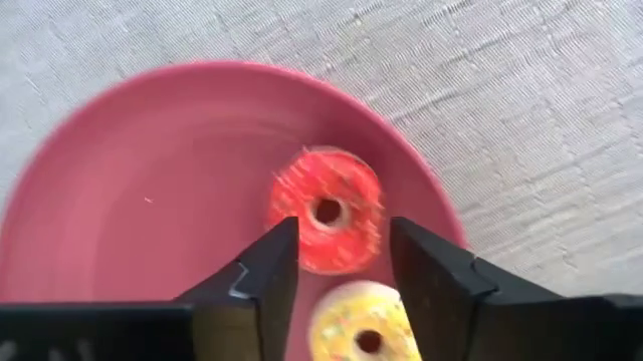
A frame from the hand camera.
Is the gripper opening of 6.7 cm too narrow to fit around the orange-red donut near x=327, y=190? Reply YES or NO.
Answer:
NO
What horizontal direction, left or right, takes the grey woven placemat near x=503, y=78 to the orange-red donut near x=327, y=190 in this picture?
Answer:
left
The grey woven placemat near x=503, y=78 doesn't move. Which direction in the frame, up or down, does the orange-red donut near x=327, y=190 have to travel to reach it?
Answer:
up
